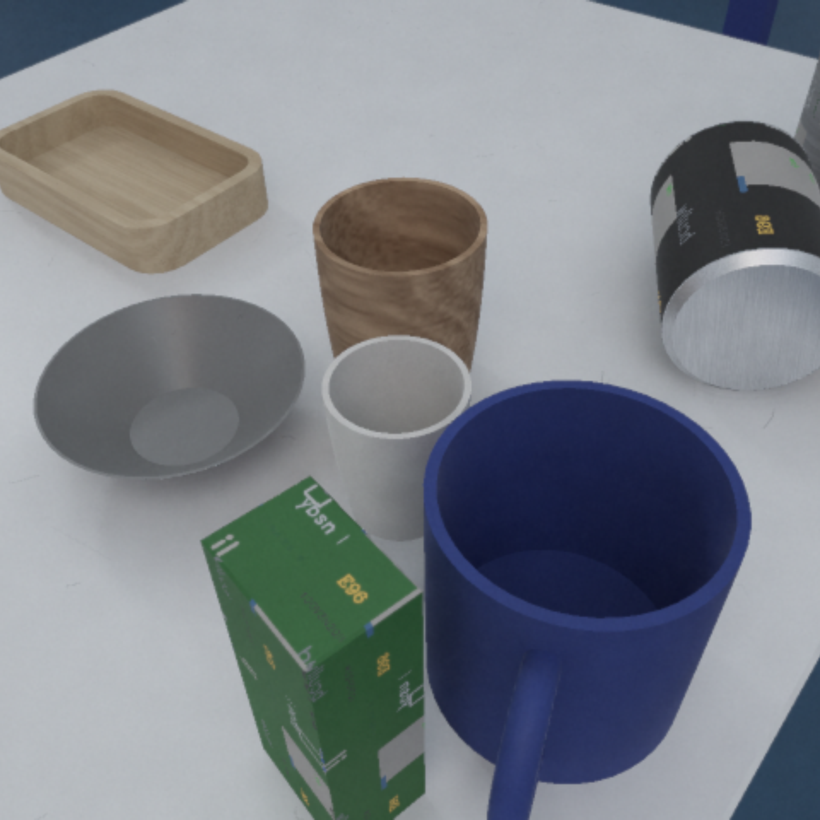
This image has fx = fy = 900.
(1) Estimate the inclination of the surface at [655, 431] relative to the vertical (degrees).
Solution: About 0°
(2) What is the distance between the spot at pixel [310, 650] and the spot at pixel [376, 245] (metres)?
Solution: About 0.238 m
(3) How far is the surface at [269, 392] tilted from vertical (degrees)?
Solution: About 48°
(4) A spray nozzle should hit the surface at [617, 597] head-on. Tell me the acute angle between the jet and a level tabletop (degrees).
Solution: About 90°
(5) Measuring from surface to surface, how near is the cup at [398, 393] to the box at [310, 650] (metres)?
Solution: About 0.058 m
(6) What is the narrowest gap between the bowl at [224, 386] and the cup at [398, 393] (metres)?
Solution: About 0.022 m
